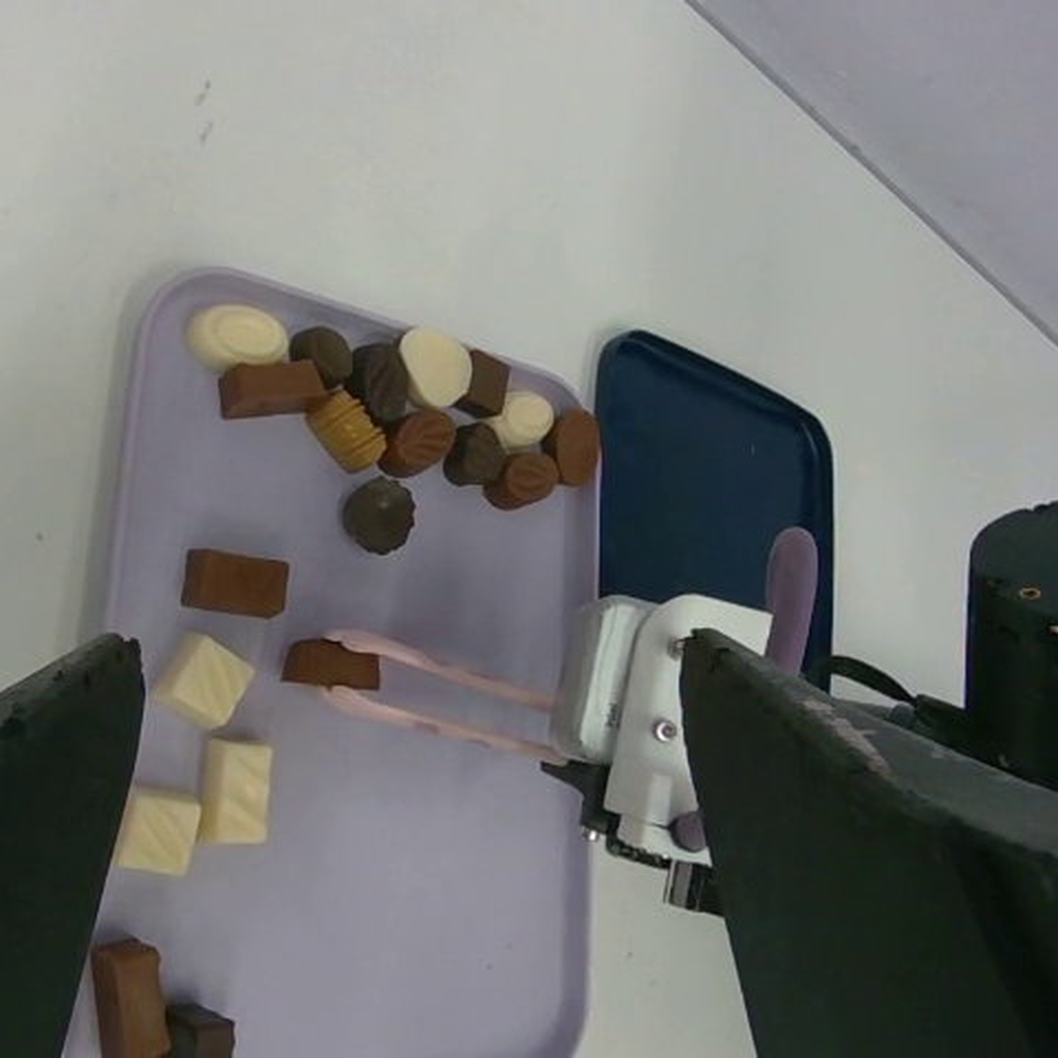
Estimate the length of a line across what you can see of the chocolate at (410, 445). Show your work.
Actual span ~ 3.5 cm
Edges: (380, 464), (452, 421)
Apparent span = sqrt((452 - 380)**2 + (464 - 421)**2) = 84 px
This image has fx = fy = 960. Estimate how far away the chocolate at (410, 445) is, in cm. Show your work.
Depth = focal length * actual span / apparent span = 960 * 3.5 / 84 = 40.0 cm
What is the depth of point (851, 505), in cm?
58.8
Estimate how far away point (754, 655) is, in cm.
12.6
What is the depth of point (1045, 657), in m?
0.213
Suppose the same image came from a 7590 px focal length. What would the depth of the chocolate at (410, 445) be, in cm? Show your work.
Depth = focal length * actual span / apparent span = 7590 * 3.5 / 84 = 316.2 cm
